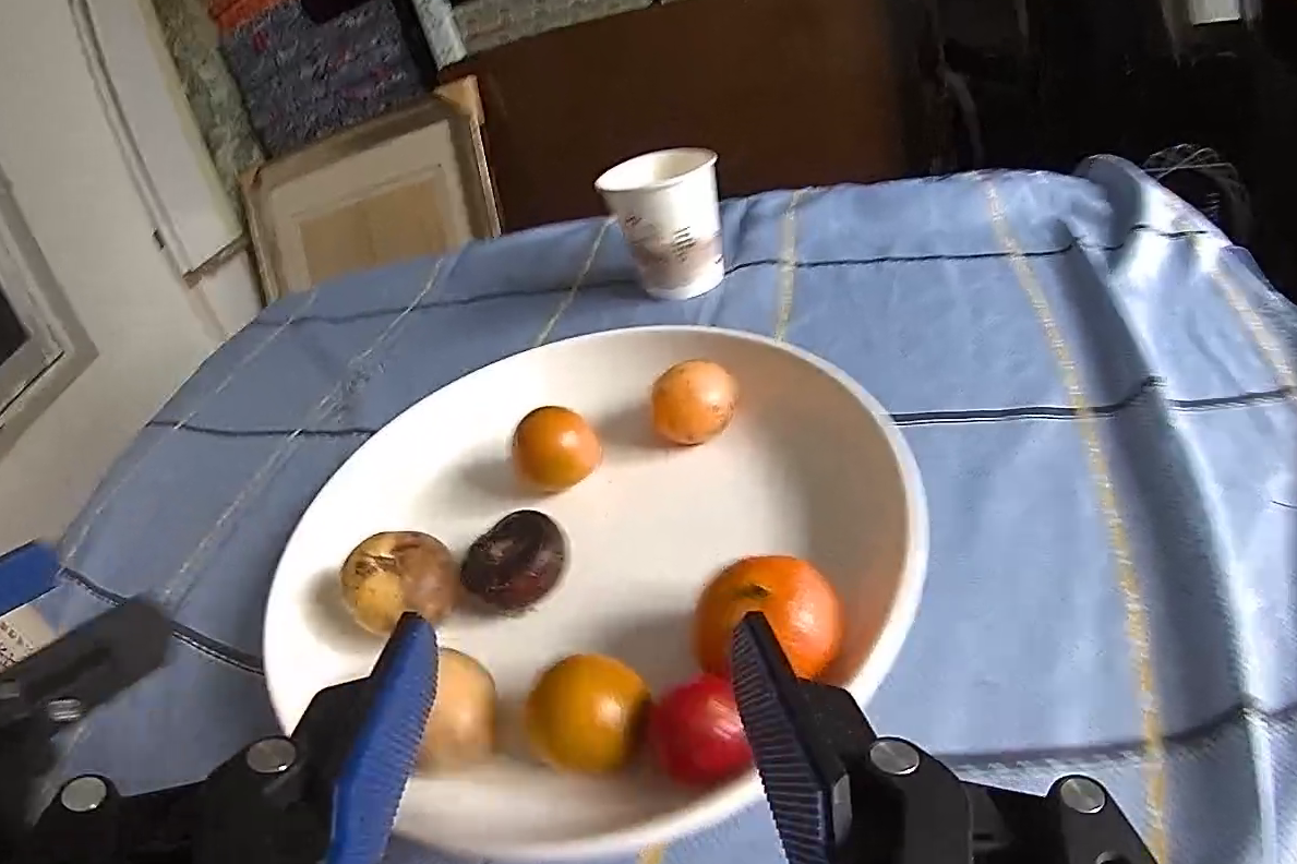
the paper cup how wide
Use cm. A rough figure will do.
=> 7
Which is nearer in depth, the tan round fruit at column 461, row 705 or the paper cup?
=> tan round fruit
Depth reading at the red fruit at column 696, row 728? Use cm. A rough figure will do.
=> 17
